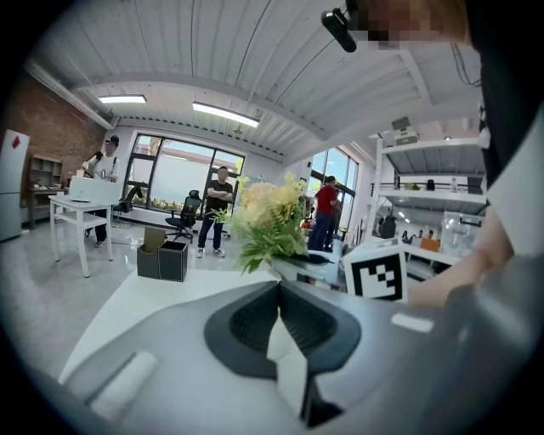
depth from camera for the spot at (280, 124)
Its depth is about 235.1 cm.
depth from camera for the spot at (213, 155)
Its depth is about 339.4 cm.
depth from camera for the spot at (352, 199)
Its depth is about 555.8 cm.
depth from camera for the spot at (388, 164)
Its depth is about 478.5 cm.
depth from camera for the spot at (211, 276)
Its depth is about 45.2 cm.
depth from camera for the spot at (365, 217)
Its depth is about 506.0 cm.
